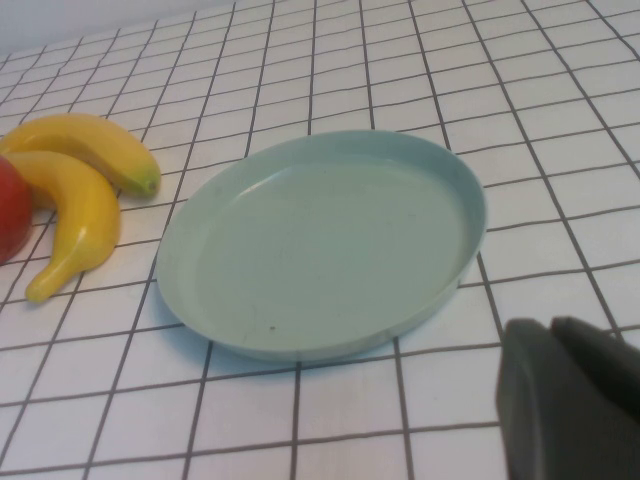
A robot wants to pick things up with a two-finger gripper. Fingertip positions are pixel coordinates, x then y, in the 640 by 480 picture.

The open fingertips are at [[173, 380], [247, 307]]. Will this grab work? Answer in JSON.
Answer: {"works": true}

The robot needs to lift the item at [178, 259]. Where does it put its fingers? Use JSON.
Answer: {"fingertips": [[433, 263], [490, 279]]}

